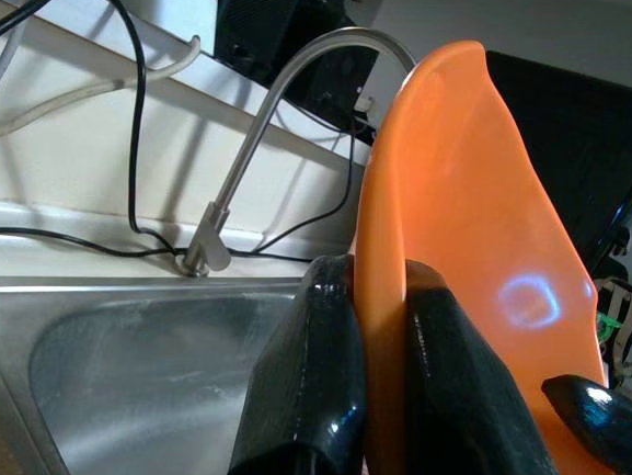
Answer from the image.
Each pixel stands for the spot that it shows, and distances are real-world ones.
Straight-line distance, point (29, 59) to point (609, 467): 47.5 cm.
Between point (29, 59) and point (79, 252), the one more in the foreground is point (29, 59).
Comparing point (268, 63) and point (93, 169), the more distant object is point (268, 63).
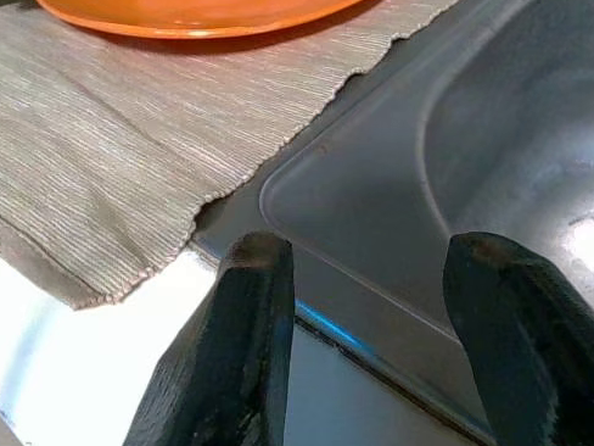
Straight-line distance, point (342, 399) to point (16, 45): 23.3 cm.
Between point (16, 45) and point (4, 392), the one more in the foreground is point (4, 392).
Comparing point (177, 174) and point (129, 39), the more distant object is point (129, 39).
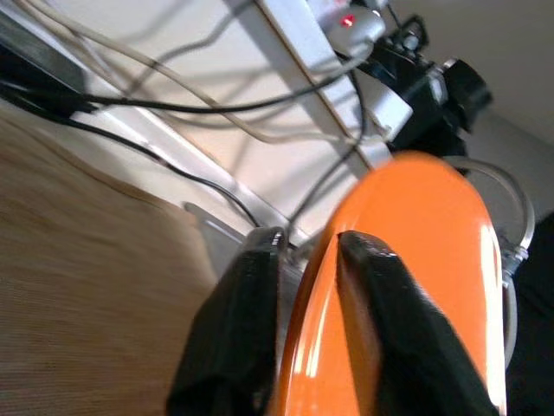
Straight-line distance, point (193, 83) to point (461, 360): 38.5 cm.
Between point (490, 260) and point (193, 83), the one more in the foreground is point (490, 260).
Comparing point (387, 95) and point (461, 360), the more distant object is point (387, 95).
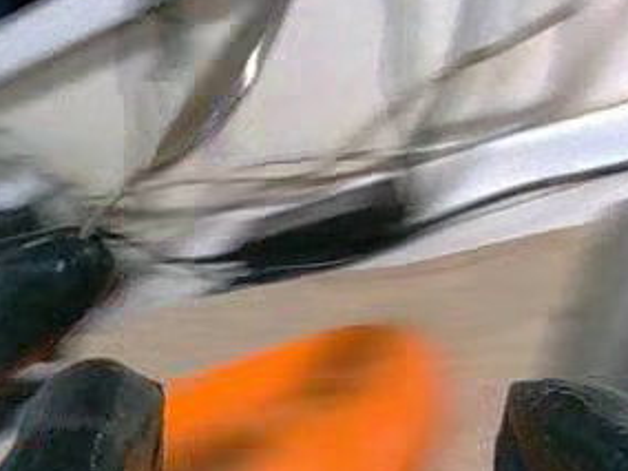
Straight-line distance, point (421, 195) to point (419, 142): 3.6 cm.
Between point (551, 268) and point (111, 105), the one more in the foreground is point (551, 268).
